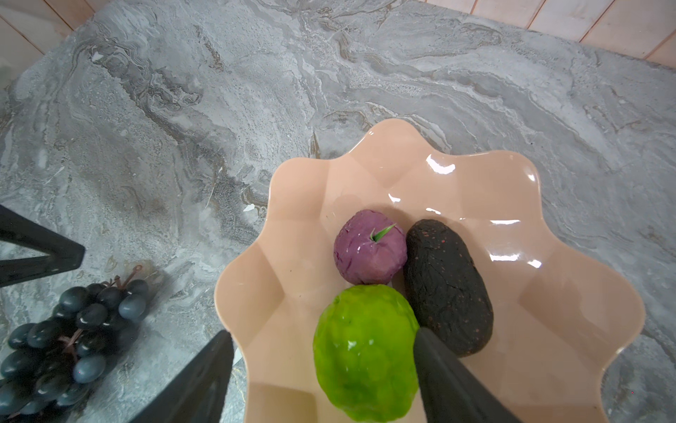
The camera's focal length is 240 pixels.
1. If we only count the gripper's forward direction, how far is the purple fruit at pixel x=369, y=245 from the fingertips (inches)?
About 3 inches
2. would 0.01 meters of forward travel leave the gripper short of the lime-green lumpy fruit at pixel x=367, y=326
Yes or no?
Yes
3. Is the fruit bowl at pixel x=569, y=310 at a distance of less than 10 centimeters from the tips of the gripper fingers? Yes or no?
No
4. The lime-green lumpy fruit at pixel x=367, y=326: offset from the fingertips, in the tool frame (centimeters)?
Right by 3 centimeters, down by 3 centimeters and forward by 3 centimeters
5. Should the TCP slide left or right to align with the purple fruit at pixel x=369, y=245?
Right
